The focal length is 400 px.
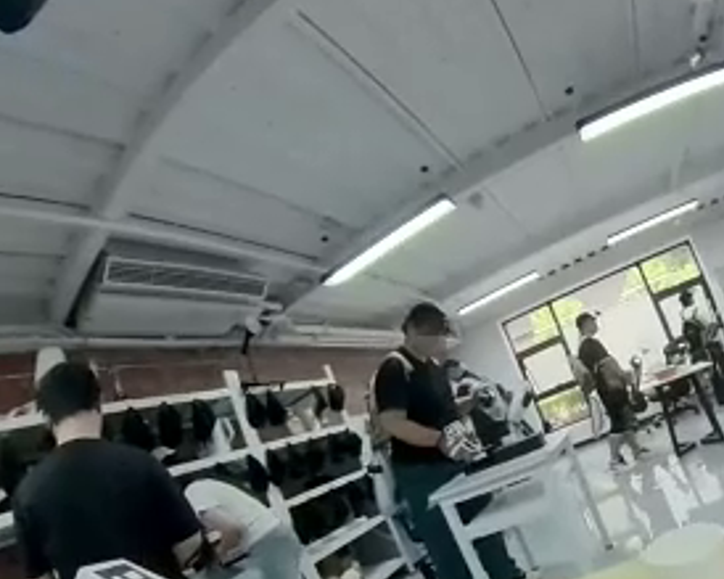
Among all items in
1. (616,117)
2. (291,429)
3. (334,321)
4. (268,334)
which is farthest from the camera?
(334,321)

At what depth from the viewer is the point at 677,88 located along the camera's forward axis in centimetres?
203.9

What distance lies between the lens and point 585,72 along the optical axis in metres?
2.432

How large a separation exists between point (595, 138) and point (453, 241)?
172.8 centimetres

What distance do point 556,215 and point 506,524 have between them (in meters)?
3.672

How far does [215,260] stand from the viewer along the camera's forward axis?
3320 millimetres

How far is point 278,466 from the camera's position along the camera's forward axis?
281.2 cm

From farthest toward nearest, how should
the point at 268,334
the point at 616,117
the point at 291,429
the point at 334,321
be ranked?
the point at 334,321 → the point at 268,334 → the point at 291,429 → the point at 616,117

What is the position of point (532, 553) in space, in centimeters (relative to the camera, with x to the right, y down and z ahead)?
(99.4, 168.3, 202.3)

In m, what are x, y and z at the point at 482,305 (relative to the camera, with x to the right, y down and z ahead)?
(1.475, 0.159, 5.001)

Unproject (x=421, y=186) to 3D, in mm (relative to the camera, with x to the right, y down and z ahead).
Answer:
(438, -828, 3351)

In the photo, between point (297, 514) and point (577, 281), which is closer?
point (297, 514)

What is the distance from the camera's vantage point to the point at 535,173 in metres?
3.420

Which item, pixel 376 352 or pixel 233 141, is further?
pixel 376 352

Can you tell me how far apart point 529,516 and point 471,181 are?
2.508 metres

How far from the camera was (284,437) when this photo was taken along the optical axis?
308.4 centimetres

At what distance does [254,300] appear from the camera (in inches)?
137.49

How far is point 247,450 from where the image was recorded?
8.833 ft

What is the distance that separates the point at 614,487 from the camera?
251.9 cm

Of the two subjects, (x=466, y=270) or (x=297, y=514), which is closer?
(x=297, y=514)

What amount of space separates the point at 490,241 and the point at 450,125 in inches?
77.37

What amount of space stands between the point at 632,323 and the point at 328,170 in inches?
144.87

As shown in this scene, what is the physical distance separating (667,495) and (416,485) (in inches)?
70.20
